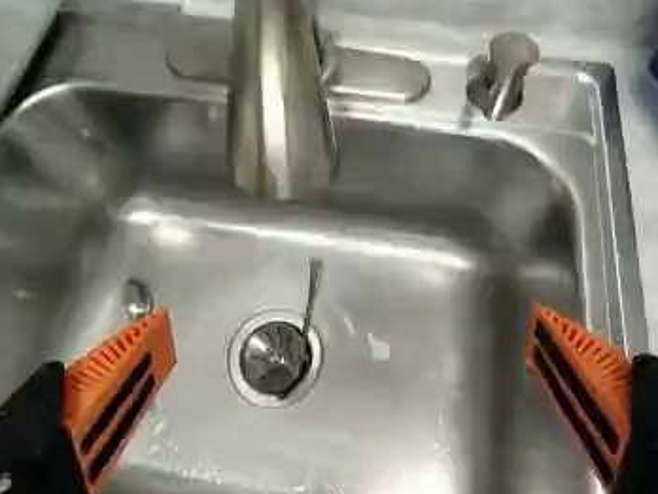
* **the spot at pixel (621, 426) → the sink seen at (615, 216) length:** 30.9 cm
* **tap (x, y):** (280, 105)
